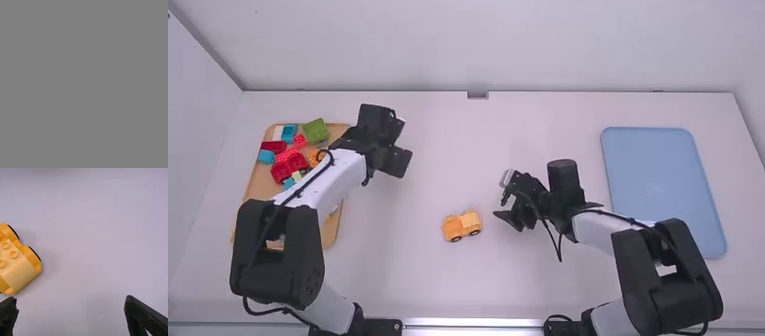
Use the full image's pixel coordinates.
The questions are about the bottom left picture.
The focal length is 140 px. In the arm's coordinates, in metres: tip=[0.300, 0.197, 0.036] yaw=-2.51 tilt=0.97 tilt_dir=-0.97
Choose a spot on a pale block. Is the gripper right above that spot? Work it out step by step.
Pale block: pixel (11, 262)
Going straight down, the gripper lands at: (67, 315)
Offset right in the picture ≈ -0.063 m
Offset up in the picture ≈ 0.048 m
Picture right, in the arm's axes = (cos(yaw), sin(yaw)) = (cos(-2.51), sin(-2.51)) = (-0.807, -0.590)
Picture up, in the arm's axes = (-sin(yaw), cos(yaw)) = (0.590, -0.807)
Move = offset right * picture right + offset up * picture up = -0.063 * (-0.807, -0.590) + 0.048 * (0.590, -0.807) = (0.079, -0.002) m
Goal = tip + move = (0.300, 0.197) + (0.079, -0.002) = (0.379, 0.195) m
Length of the move = sqrt(0.079^2 + (-0.002)^2) = 0.079 m
Lined up (within 0.02 m)? 0.079 >= 0.02, so no
